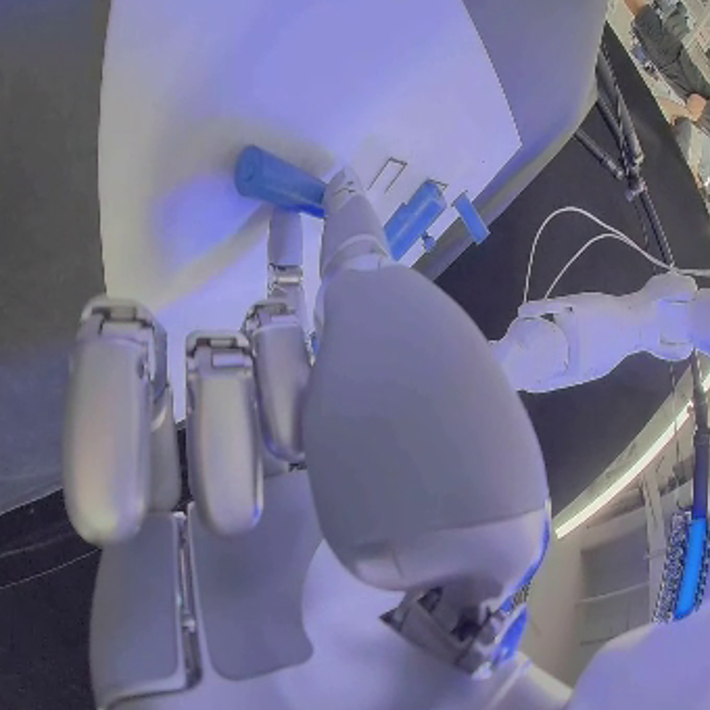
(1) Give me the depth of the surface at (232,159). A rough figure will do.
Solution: 8 cm or so.
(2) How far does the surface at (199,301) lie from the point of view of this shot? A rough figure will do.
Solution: It's 14 cm away.
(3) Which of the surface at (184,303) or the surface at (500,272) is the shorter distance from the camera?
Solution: Going with the surface at (184,303).
